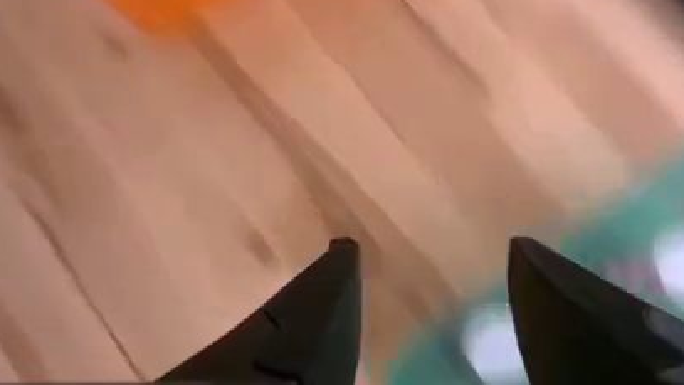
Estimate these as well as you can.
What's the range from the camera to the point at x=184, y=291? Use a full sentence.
The distance from the camera to the point at x=184, y=291 is 28.2 centimeters.

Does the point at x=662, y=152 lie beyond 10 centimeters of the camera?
yes

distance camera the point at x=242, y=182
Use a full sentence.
The point at x=242, y=182 has a depth from the camera of 29.2 centimeters.

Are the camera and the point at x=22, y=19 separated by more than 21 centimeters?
yes

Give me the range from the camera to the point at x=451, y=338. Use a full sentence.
The point at x=451, y=338 is at a depth of 26.8 centimeters.

